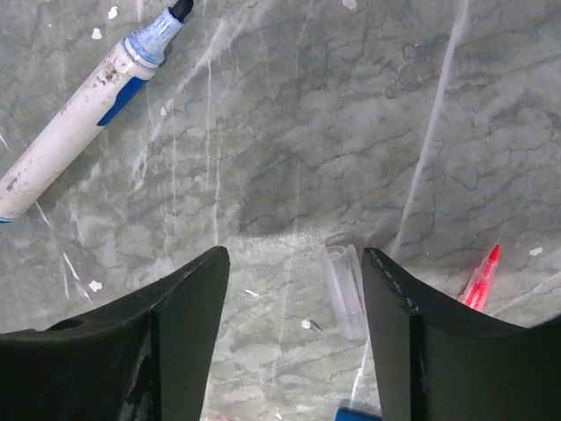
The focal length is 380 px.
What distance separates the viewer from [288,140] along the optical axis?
140 mm

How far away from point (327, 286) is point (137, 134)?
0.328ft

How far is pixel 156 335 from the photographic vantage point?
0.273 feet

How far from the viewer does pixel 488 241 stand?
0.13 meters

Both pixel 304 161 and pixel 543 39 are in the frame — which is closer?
pixel 543 39

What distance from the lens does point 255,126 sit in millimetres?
142

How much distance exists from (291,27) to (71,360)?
0.11 m

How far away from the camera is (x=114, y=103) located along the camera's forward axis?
14.1cm

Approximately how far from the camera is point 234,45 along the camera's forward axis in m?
0.13

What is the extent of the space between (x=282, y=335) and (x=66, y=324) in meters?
0.11

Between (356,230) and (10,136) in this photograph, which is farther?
(10,136)

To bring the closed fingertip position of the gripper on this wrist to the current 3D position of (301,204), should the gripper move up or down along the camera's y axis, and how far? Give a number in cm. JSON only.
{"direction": "up", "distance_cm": 2.0}

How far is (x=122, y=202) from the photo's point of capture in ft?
0.57

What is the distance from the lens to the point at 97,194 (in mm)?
176

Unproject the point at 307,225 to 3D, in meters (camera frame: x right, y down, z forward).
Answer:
(0.011, 0.006, 0.153)

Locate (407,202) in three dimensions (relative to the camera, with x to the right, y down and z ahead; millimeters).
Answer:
(47, -3, 137)

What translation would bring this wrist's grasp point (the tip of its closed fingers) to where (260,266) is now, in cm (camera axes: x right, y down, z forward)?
(-1.4, 0.6, 1.8)

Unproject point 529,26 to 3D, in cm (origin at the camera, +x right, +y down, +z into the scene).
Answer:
(7.3, -5.4, 10.4)

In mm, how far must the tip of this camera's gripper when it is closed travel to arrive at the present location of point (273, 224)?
16

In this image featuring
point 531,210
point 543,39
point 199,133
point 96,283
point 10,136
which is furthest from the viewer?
point 96,283

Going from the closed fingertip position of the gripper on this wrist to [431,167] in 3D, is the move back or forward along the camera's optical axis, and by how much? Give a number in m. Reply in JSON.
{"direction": "back", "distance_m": 0.020}

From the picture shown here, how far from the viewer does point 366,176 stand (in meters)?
0.14

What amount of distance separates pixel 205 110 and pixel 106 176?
5.9 cm

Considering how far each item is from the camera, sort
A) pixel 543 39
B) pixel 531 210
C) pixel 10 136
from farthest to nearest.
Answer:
pixel 10 136 > pixel 531 210 > pixel 543 39

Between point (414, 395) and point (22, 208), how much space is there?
0.18 m

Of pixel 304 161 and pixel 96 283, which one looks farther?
pixel 96 283

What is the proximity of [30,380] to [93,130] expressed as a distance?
0.12m
